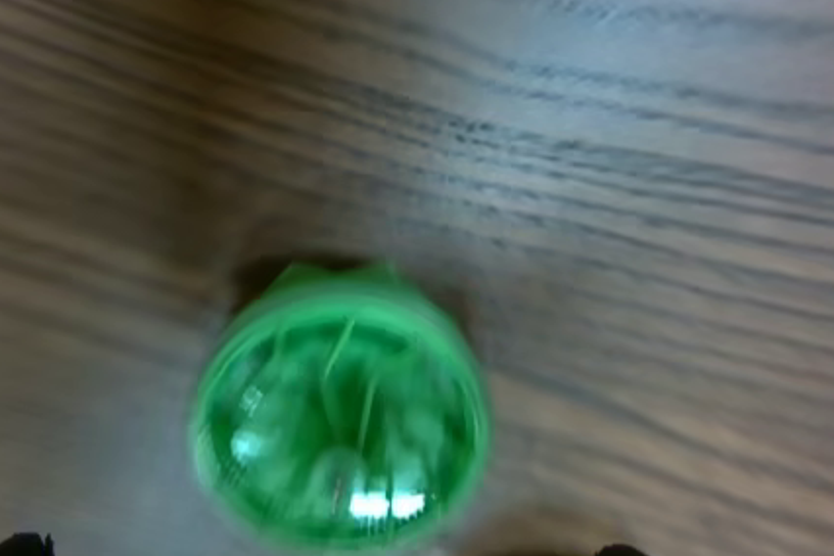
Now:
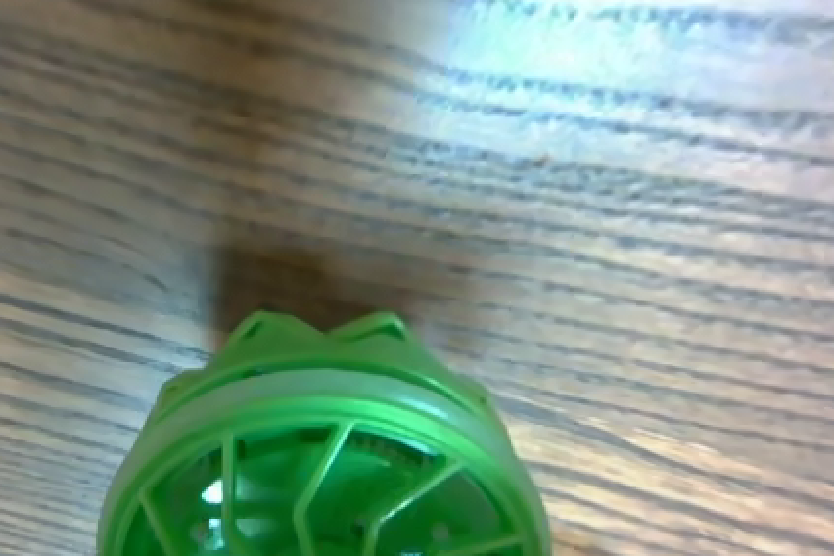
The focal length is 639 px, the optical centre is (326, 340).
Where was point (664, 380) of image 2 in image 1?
[690, 360]
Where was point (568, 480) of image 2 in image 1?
[596, 459]
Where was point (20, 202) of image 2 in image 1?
[104, 167]
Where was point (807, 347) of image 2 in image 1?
[821, 330]
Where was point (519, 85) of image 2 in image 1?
[558, 73]
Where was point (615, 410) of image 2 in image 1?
[643, 390]
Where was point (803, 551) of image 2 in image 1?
[823, 542]
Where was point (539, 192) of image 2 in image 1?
[573, 172]
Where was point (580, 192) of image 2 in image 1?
[610, 173]
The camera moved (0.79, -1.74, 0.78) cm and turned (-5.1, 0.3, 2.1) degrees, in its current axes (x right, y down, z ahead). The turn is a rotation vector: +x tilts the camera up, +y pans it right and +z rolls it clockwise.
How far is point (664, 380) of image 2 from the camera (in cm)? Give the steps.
In image 1: (690, 360)
Lens distortion: small
With the camera's turn undone = (690, 360) rotated by (5.1, -0.3, -2.1) degrees = (686, 290)
Parallax in y = 290 − 380 = -90 px
Pixels from centre = 290 − 340 = -50 px
Depth = (focal length × move down − pixels from centre × move ahead) ÷ parallax = (639 × (-1.74) − (-50) × 0.78) ÷ (-90) = (-1111.86 − (-39)) ÷ (-90) = -1072.86 ÷ (-90) = 11.9 cm
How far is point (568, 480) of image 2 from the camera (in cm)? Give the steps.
In image 1: (596, 459)
Lens distortion: small
With the camera's turn undone = (596, 459) rotated by (5.1, -0.3, -2.1) degrees = (592, 391)
Parallax in y = 391 − 480 = -89 px
Pixels from centre = 391 − 340 = 51 px
Depth = (focal length × move down − pixels from centre × move ahead) ÷ parallax = (639 × (-1.74) − 51 × 0.78) ÷ (-89) = (-1111.86 − 39.78) ÷ (-89) = -1151.64 ÷ (-89) = 12.9 cm
